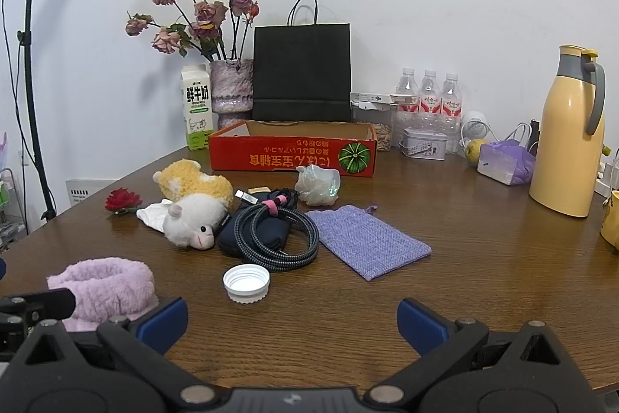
[request] If the arm swaps the places of the pouch and the plush toy, which way does the pouch travel in the image, left or right?
A. right B. left
[reply] B. left
[request] Working leftmost-first in the camera view, which should be grasped before the other, the pouch or the bottle cap at (x=246, y=283)?
A. the bottle cap B. the pouch
[reply] A. the bottle cap
[request] If you packed items into a bag while scanning the picture left to right, would the headband go in after the bottle cap at (x=246, y=283)?
A. yes B. no
[reply] B. no
[request] Suppose the left side of the image were blacked out. Would the plush toy be hidden?
A. no B. yes
[reply] B. yes
[request] Treating the image as a 2D array with row 0 at the bottom, is the plush toy in a lower-numbered row than the headband?
A. yes B. no
[reply] B. no
